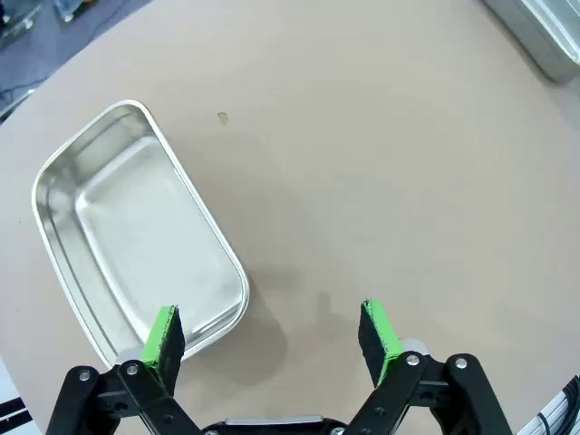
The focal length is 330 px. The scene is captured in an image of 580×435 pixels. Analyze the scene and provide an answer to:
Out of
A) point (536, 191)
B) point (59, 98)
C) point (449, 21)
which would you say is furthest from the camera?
point (59, 98)

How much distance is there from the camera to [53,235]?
0.724 feet

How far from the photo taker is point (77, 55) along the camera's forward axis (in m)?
0.290

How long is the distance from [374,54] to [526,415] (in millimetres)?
375

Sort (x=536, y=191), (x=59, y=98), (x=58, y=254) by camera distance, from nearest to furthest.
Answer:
(x=58, y=254), (x=536, y=191), (x=59, y=98)

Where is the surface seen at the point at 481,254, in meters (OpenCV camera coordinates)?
(0.165, 0.025, 0.239)

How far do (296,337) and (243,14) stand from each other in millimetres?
299

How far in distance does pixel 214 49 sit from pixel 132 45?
0.313 ft

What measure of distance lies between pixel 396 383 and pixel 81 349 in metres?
0.288

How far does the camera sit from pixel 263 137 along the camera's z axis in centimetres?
26.1

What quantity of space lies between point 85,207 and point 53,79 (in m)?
0.176

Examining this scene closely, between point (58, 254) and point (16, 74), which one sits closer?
point (58, 254)

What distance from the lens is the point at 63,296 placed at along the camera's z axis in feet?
0.854

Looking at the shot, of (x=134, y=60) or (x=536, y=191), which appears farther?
(x=134, y=60)

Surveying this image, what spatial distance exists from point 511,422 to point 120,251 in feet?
1.303

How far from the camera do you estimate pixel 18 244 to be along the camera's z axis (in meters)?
0.271

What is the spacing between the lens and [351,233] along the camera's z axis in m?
0.248

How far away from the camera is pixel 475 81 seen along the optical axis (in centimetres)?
25.3

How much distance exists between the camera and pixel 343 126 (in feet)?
0.844

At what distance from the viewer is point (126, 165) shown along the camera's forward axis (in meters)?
0.268

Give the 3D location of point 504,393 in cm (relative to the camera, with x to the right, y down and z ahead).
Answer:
(20.1, 15.3, 22.2)

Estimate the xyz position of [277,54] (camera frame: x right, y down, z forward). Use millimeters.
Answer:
(-5, -152, 269)

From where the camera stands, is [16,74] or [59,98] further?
[16,74]
